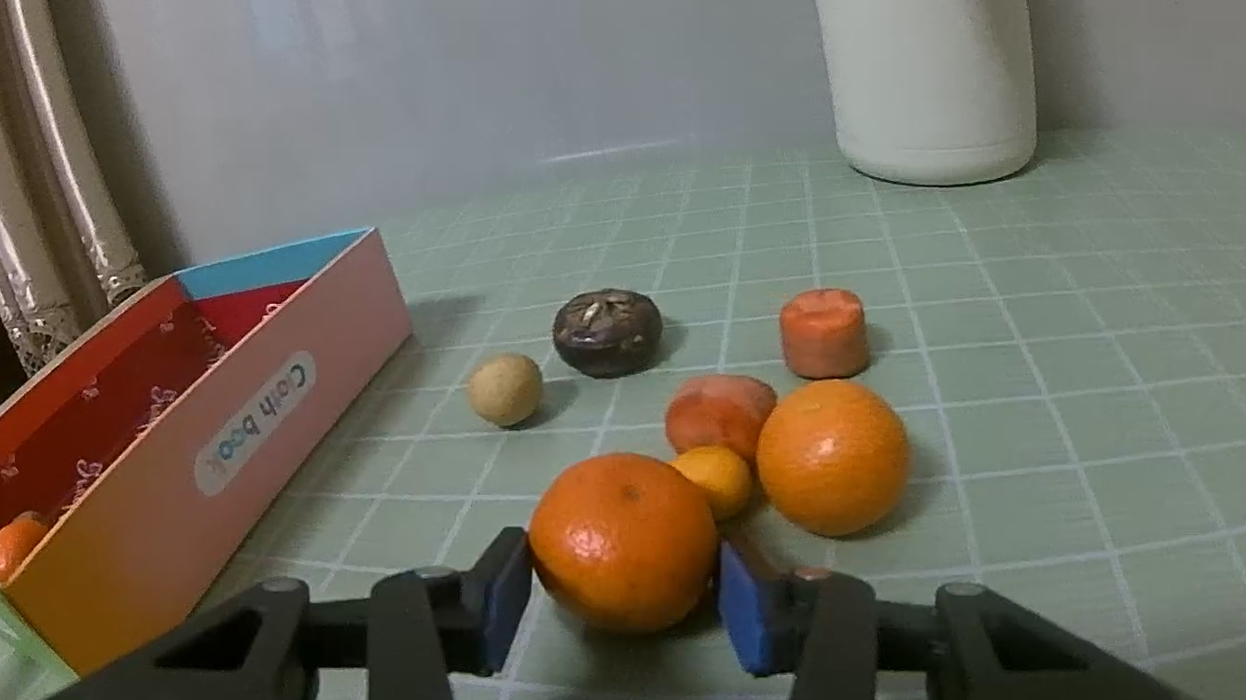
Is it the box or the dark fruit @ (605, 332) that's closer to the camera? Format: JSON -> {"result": "box"}
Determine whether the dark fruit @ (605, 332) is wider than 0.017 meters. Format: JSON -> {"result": true}
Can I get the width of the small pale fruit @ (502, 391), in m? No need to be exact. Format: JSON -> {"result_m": 0.03}
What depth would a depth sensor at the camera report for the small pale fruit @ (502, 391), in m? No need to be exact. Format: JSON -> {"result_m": 0.24}
